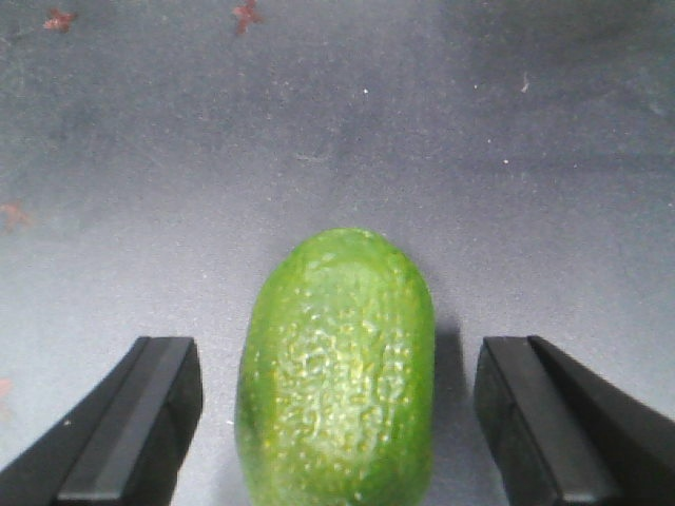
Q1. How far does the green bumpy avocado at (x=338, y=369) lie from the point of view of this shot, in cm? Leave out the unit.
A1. 11.8

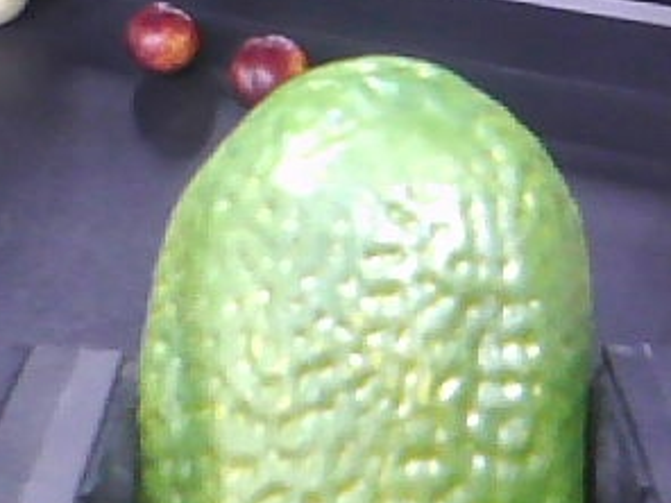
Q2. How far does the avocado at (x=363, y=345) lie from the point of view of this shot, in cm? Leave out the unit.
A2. 11.7

